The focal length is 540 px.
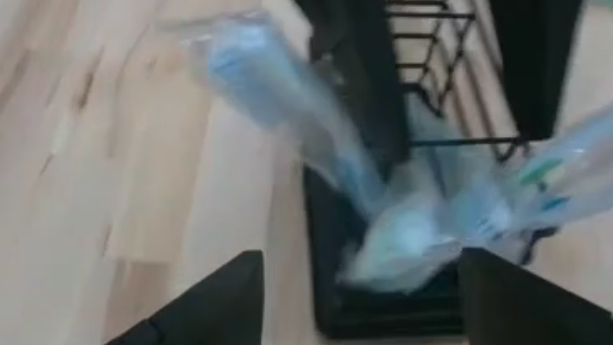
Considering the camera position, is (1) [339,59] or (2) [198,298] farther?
(1) [339,59]

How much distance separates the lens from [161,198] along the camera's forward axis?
0.984 feet

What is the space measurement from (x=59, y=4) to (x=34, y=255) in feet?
0.672

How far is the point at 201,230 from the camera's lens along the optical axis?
28.9 centimetres

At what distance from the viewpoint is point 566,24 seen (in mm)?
139

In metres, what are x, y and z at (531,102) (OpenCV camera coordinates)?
(0.062, -0.019, 0.146)

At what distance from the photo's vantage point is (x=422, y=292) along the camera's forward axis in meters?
0.242

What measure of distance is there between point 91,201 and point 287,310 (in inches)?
4.87

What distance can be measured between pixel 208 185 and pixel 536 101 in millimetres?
201

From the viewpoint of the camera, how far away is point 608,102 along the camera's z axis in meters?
0.353

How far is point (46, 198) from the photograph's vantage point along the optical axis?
29.7 cm

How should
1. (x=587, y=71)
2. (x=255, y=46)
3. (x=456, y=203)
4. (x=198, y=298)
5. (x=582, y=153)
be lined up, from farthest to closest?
(x=587, y=71) → (x=456, y=203) → (x=582, y=153) → (x=255, y=46) → (x=198, y=298)

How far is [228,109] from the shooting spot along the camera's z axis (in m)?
0.339

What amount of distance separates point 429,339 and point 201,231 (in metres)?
0.127

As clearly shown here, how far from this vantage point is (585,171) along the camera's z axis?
0.140 metres

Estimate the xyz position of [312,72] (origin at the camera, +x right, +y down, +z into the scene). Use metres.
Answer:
(0.001, -0.024, 0.133)

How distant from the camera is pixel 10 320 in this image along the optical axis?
0.257 m

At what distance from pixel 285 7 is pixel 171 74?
0.338ft

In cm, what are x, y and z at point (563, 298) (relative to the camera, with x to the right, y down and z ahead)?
(3.9, 1.9, 8.0)

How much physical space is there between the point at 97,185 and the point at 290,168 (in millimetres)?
108

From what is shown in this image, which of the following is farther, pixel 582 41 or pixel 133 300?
pixel 582 41

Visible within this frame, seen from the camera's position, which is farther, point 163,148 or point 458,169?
point 163,148

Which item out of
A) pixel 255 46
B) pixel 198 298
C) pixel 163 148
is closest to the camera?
pixel 198 298
